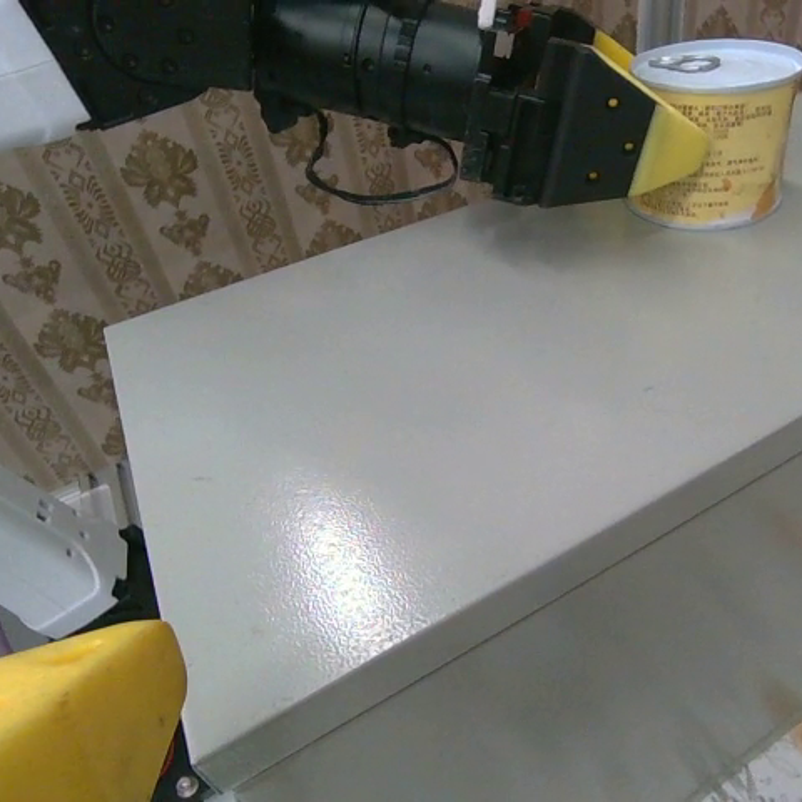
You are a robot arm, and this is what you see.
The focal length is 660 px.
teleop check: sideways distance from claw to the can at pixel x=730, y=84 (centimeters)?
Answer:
right: 9.3
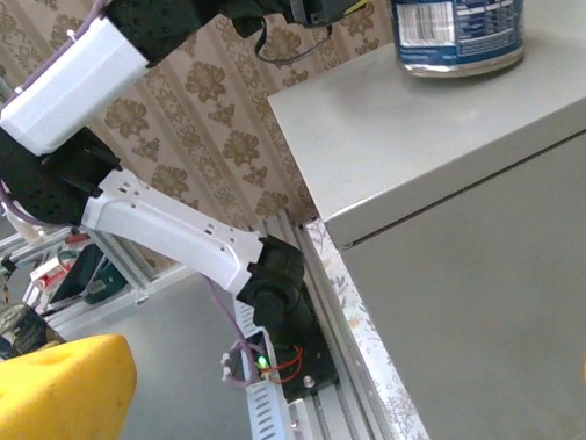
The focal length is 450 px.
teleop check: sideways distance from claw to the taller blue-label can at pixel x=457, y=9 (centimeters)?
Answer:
right: 5.9
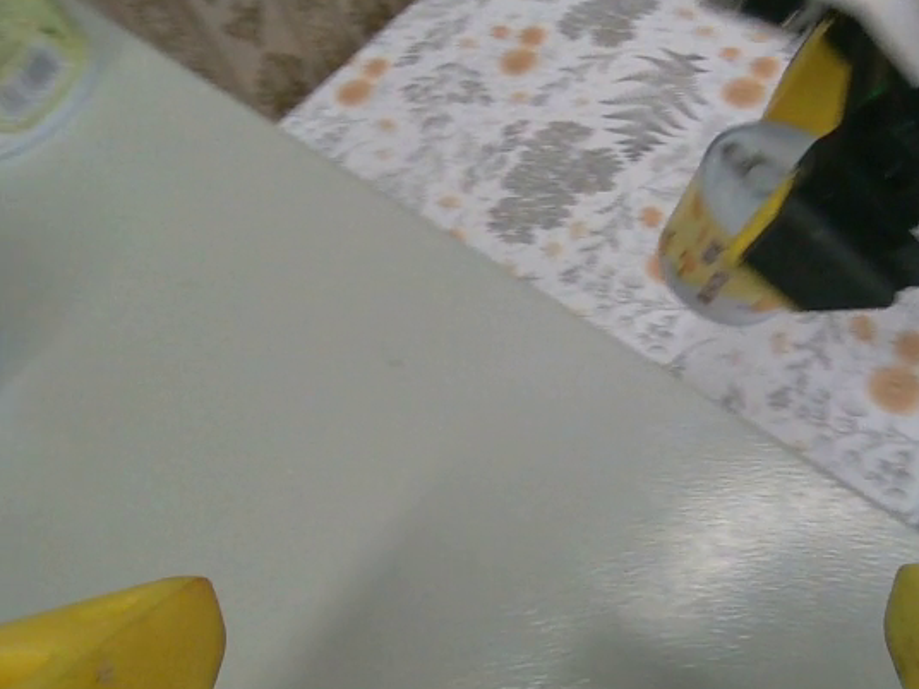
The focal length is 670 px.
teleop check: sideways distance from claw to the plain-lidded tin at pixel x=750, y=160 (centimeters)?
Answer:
right: 9.2
